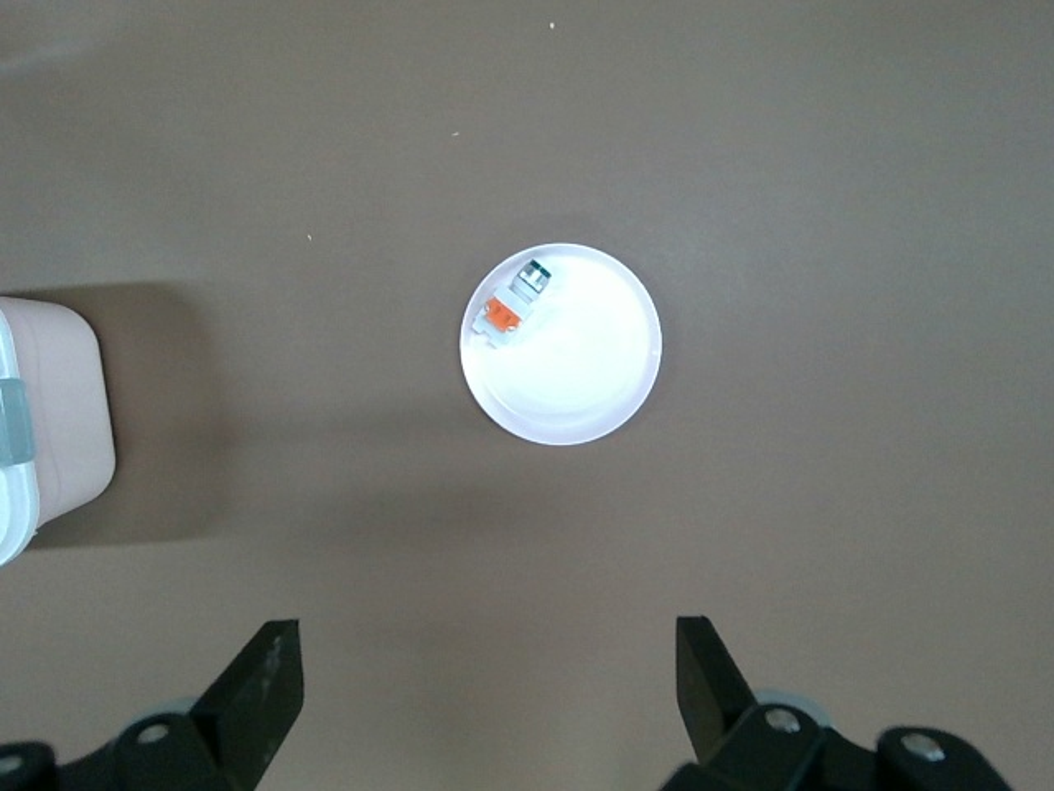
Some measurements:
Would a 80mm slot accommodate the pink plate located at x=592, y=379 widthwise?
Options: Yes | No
No
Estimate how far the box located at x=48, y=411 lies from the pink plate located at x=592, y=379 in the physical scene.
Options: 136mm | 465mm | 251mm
465mm
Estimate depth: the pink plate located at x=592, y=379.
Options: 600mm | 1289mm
600mm
